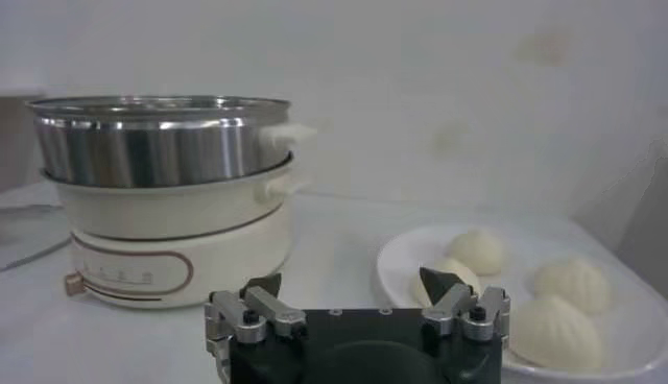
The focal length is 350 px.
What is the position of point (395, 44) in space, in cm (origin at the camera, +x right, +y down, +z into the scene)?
(11.0, -29.2, 66.4)

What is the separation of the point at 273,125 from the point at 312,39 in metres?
0.380

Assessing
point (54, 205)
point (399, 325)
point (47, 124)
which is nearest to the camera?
point (399, 325)

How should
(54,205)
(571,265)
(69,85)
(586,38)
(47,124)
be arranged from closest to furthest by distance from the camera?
(47,124), (571,265), (586,38), (54,205), (69,85)

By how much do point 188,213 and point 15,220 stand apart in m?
0.485

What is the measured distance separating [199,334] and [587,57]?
73.6 centimetres

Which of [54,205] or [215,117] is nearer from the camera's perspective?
[215,117]

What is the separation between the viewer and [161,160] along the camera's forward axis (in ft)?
1.107

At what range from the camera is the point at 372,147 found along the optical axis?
2.416 ft

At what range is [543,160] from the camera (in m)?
0.665

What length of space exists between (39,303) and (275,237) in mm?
286

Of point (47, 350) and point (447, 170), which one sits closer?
point (47, 350)

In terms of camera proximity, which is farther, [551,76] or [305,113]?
[305,113]

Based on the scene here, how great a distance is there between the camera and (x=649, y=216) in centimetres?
64.9

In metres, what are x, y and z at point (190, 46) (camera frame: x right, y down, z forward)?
(-0.325, -0.330, 0.759)

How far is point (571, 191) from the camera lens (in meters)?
0.670

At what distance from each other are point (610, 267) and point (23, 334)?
71.6 centimetres

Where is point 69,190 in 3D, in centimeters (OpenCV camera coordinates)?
(-28.1, -0.6, 35.9)

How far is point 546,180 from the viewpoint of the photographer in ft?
2.211

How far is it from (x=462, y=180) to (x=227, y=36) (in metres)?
0.584

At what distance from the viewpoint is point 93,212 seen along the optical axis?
36.0cm

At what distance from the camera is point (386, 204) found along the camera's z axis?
0.742m

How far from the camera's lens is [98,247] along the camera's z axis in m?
0.373
